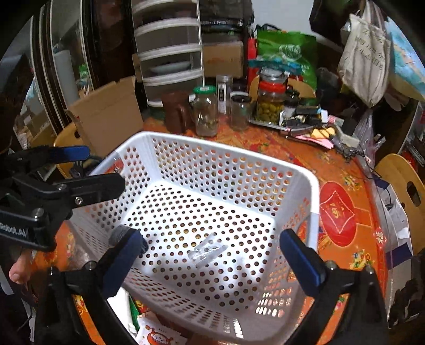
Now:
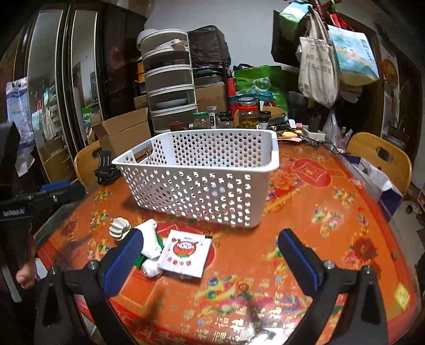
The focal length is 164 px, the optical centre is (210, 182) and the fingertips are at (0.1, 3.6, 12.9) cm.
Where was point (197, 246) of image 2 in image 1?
[172, 342]
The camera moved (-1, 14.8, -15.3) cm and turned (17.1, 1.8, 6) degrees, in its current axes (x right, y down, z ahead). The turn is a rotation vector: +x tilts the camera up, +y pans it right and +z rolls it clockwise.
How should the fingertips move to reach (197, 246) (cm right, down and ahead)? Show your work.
Same point in image 1: (172, 342)
Lens distortion: too large to triangulate
Estimated depth ~ 21.3 cm
Right of the camera ~ -1.8 cm
Down from the camera ~ 8.8 cm
Offset = (right, down, depth) - fingertips = (-1.8, 8.8, 21.3) - (0.1, 3.6, 12.9) = (-1.9, 5.2, 8.4) cm
Between the fingers? no
